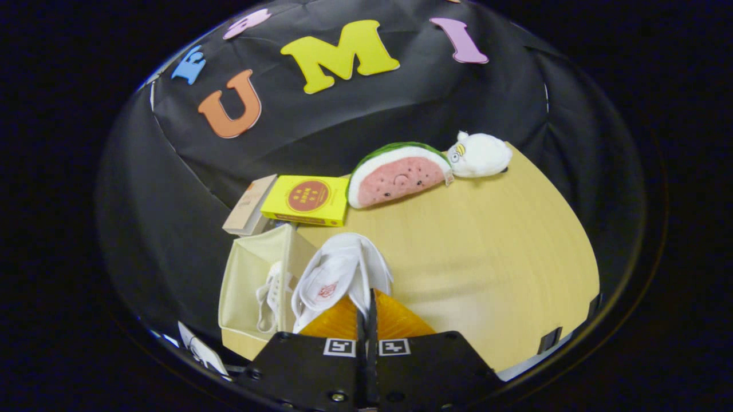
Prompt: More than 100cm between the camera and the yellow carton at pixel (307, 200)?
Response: No.

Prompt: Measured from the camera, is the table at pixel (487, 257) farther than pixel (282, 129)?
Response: No.

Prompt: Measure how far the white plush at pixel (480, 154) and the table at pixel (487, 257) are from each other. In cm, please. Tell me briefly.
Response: approx 30.1cm

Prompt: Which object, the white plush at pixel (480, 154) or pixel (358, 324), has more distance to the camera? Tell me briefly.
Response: I'd go with the white plush at pixel (480, 154).

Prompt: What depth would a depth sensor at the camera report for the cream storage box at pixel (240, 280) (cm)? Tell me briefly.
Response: The camera is 32.3cm from the cream storage box at pixel (240, 280).

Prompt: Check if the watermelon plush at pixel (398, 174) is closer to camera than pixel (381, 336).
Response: No.

